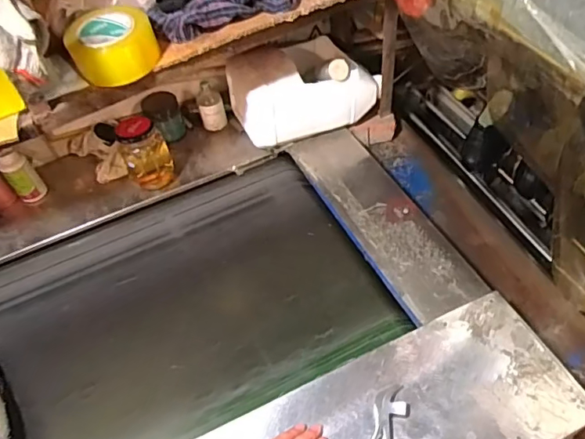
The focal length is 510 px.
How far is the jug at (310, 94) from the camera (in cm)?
101.6
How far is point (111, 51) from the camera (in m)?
0.717
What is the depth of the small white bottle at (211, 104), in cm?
103.7
